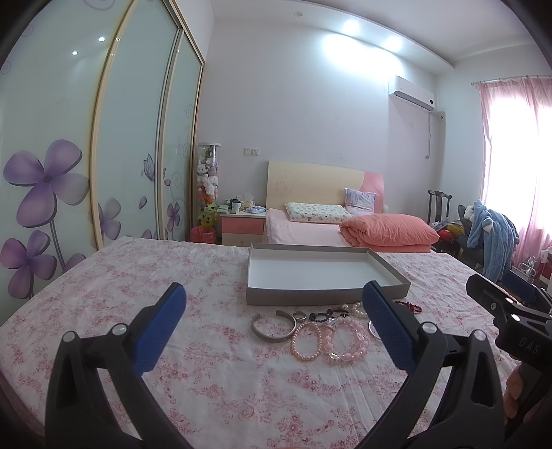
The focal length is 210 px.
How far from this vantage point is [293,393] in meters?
0.177

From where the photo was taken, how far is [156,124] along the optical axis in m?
1.288

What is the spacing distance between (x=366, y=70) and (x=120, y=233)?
3236mm

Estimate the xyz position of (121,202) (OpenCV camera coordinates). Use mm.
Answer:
(-909, -134, 1014)

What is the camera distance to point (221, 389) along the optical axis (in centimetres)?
17.4

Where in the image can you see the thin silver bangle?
(372, 328)

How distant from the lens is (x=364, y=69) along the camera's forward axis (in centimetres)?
211.4

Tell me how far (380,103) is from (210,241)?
2.761 meters

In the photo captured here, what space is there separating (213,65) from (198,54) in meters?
0.326

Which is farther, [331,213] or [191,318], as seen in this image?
[331,213]

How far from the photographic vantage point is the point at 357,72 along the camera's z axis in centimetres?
212.6

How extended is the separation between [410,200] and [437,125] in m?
1.413

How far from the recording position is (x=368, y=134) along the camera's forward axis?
2368 mm

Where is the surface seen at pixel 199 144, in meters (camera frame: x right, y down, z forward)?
(-0.820, -0.865, 2.072)

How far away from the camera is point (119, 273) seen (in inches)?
14.00

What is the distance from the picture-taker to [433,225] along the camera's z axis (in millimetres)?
2094

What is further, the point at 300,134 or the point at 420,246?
the point at 300,134

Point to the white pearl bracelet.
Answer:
(359, 309)

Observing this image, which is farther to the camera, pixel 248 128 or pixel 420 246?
pixel 248 128
